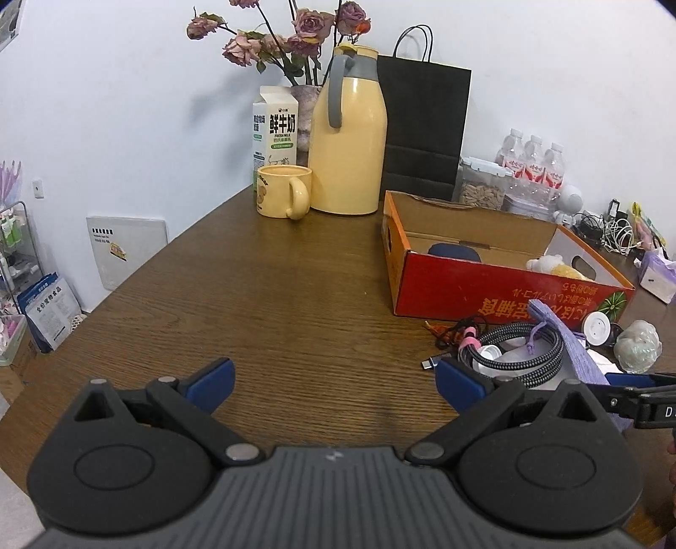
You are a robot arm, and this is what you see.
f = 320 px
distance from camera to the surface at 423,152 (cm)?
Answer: 60.6 cm
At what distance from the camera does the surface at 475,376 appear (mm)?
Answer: 107 mm
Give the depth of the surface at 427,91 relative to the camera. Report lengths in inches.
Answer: 21.3 in
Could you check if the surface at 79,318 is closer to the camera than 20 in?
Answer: Nope
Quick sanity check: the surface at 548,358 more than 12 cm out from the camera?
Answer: Yep
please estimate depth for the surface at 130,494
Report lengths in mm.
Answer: 38 mm
